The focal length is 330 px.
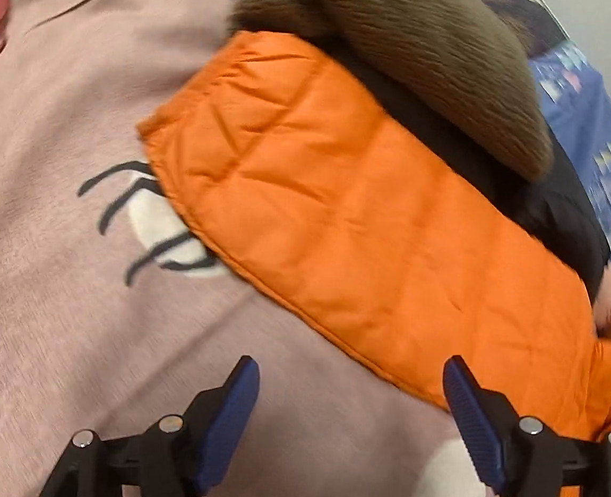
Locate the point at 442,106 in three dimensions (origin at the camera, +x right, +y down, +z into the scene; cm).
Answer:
(8.0, -8.8, 17.3)

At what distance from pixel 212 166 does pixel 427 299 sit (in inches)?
4.81

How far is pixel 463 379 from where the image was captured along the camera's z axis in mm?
87

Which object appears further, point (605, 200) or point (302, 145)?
point (605, 200)

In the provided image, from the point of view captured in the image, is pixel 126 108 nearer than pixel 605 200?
Yes

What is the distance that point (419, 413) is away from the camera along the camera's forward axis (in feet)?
0.47

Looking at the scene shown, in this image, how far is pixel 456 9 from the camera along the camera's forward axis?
0.505ft

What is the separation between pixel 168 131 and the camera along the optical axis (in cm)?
11.2

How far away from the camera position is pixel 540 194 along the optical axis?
19.9 centimetres

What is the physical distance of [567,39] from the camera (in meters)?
0.67

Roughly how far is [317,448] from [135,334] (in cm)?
8.0

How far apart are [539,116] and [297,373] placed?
0.20m

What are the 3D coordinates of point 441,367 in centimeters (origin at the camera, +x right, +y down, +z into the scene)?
(6.9, 6.1, 15.0)

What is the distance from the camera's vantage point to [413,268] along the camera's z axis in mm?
163

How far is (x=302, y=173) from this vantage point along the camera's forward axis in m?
0.14

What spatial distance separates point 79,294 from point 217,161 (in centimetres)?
6.8

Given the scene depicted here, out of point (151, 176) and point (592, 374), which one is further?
point (592, 374)
